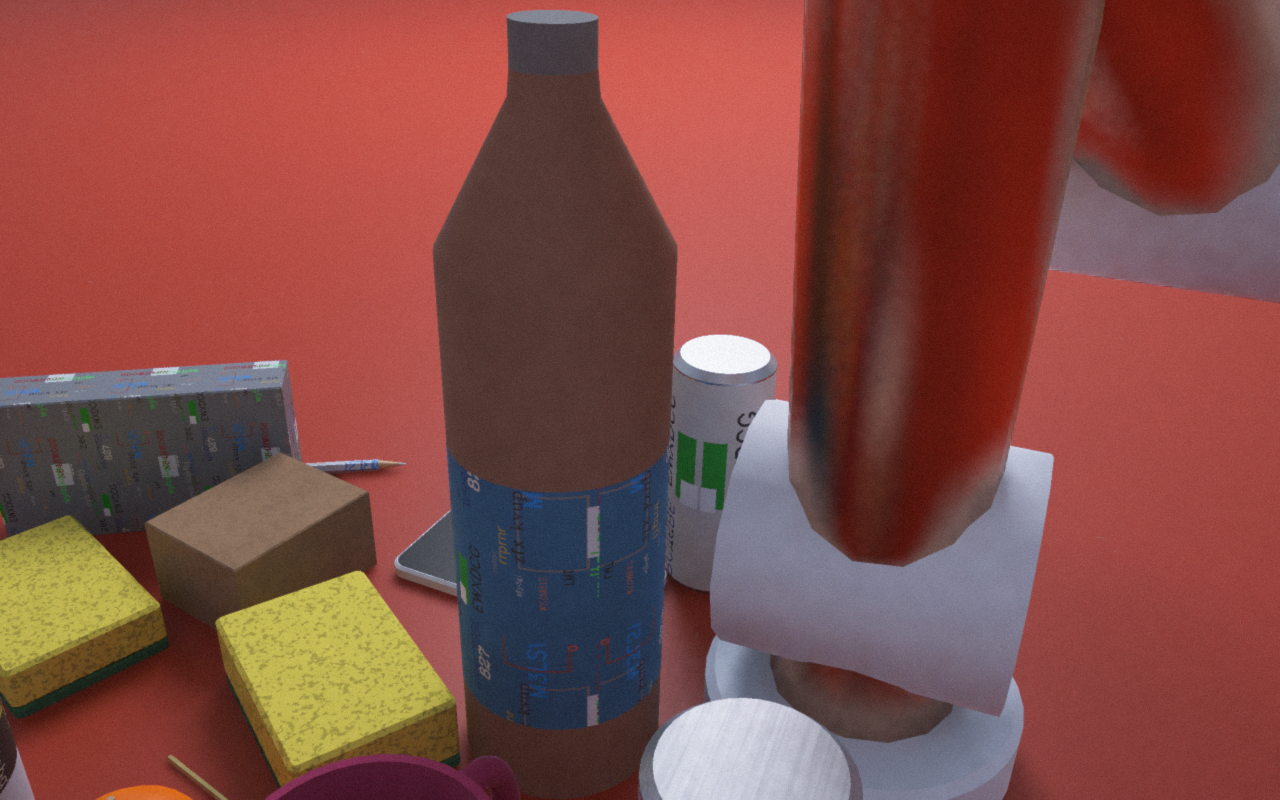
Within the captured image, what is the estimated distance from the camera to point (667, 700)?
1.672 ft

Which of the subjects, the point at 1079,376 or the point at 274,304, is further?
the point at 274,304

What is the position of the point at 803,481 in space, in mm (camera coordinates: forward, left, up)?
(398, -61, -30)

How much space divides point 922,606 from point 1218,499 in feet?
1.28

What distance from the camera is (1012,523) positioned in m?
0.39

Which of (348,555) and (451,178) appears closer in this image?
(348,555)

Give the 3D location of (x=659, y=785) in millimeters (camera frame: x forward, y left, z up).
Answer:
(309, -6, -111)

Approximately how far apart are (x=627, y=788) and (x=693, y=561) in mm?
140

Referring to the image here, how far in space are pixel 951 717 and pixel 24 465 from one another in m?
0.50

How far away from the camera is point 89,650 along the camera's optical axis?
502 mm

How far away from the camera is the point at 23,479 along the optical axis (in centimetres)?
59.2

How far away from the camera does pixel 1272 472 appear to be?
27.88 inches

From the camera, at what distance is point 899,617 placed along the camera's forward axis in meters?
0.40

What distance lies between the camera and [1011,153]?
0.29 m

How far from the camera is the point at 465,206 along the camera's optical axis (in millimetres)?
362

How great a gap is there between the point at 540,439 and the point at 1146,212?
239 millimetres

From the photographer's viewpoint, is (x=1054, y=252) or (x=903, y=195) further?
(x=1054, y=252)

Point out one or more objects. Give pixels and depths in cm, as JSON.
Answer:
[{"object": "box", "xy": [260, 538], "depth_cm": 53.4}]
